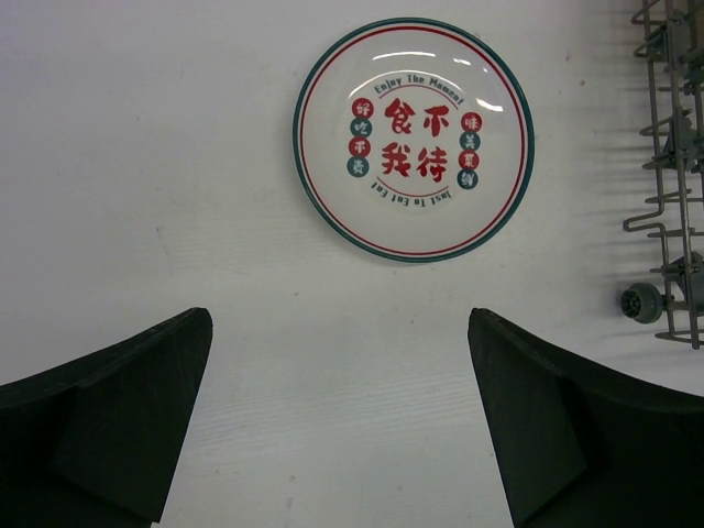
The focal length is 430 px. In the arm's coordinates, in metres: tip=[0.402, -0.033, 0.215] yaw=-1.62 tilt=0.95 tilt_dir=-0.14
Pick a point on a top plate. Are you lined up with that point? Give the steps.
Top plate: pixel (414, 125)
Where the gripper would land if it went straight down: (318, 304)
Gap right in the image ≈ 0.079 m
Gap up in the image ≈ 0.149 m
Image right, in the arm's axes = (cos(yaw), sin(yaw)) = (cos(-1.62), sin(-1.62)) = (-0.049, -0.999)
Image up, in the arm's axes = (-sin(yaw), cos(yaw)) = (0.999, -0.049)
Move = gap right × image right + gap up × image up = 0.079 × (-0.049, -0.999) + 0.149 × (0.999, -0.049) = (0.145, -0.086) m
Target = tip + move = (0.402, -0.033) + (0.145, -0.086) = (0.547, -0.119) m
Distance to move = √(0.145² + (-0.086)²) = 0.169 m
Lined up (within 0.02 m)? 0.169 ≥ 0.02, so no
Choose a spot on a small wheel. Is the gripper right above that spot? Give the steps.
Small wheel: pixel (641, 301)
Where the gripper would land if it went straight down: (318, 304)
Gap right in the image ≈ 0.269 m
Gap up in the image ≈ 0.001 m
Image right, in the arm's axes = (cos(yaw), sin(yaw)) = (cos(-1.62), sin(-1.62)) = (-0.049, -0.999)
Image up, in the arm's axes = (-sin(yaw), cos(yaw)) = (0.999, -0.049)
Move = gap right × image right + gap up × image up = 0.269 × (-0.049, -0.999) + 0.001 × (0.999, -0.049) = (-0.012, -0.269) m
Target = tip + move = (0.402, -0.033) + (-0.012, -0.269) = (0.390, -0.302) m
Distance to move = √((-0.012)² + (-0.269)²) = 0.269 m
Lined up (within 0.02 m)? 0.269 ≥ 0.02, so no
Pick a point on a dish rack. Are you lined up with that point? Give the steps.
Dish rack: pixel (671, 48)
Where the gripper would land if it went straight down: (318, 304)
Gap right in the image ≈ 0.263 m
Gap up in the image ≈ 0.192 m
Image right, in the arm's axes = (cos(yaw), sin(yaw)) = (cos(-1.62), sin(-1.62)) = (-0.049, -0.999)
Image up, in the arm's axes = (-sin(yaw), cos(yaw)) = (0.999, -0.049)
Move = gap right × image right + gap up × image up = 0.263 × (-0.049, -0.999) + 0.192 × (0.999, -0.049) = (0.179, -0.272) m
Target = tip + move = (0.402, -0.033) + (0.179, -0.272) = (0.581, -0.305) m
Distance to move = √(0.179² + (-0.272)²) = 0.326 m
Lined up (within 0.02 m)? 0.326 ≥ 0.02, so no
